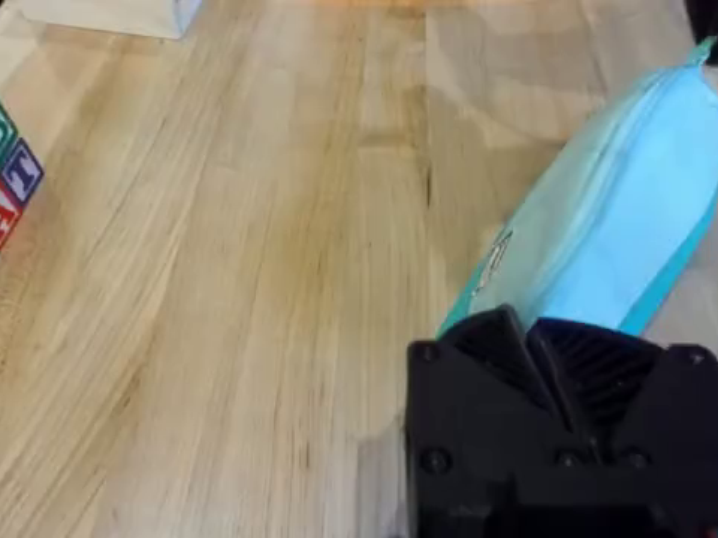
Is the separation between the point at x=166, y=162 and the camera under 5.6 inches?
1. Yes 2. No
2. No
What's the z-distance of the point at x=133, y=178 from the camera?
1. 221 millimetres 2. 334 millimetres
2. 334 millimetres
